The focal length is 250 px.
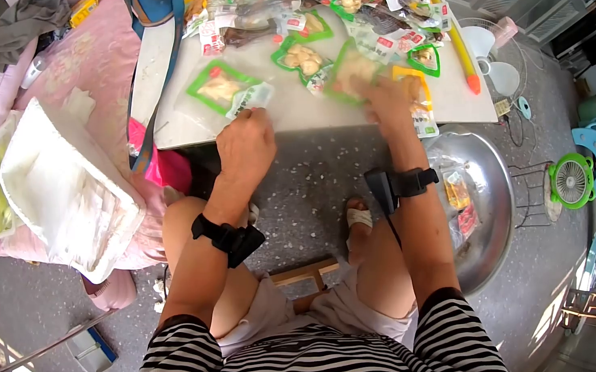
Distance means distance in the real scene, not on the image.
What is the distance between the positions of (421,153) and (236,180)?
0.255 meters

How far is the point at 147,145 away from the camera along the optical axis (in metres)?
0.351

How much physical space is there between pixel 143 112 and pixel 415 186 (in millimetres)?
464

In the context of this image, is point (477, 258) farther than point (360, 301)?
Yes

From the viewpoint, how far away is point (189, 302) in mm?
286

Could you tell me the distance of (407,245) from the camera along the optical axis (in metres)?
0.339

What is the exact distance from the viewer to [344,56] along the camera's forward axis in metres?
0.355

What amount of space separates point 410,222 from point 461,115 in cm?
28.8

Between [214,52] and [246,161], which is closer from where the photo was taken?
[246,161]

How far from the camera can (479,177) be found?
0.904 metres

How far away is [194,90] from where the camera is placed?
37.2 centimetres

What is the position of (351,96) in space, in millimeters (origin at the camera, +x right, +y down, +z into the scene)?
(84, -137, 359)

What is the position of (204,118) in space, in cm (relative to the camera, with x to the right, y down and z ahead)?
(-15.2, -11.0, 37.1)

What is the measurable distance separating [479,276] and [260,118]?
107.1 centimetres

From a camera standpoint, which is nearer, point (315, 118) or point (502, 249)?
point (315, 118)

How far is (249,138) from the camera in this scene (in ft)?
1.018

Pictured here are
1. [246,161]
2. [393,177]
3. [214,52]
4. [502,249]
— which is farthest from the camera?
[502,249]

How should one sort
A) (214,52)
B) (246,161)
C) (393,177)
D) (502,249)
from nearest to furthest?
1. (246,161)
2. (393,177)
3. (214,52)
4. (502,249)

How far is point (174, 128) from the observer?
36.7cm

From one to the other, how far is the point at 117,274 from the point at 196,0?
0.910 m

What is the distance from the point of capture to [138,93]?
37.2 centimetres

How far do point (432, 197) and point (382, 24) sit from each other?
35.3cm

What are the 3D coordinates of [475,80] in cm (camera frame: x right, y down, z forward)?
(41.6, -23.9, 42.3)
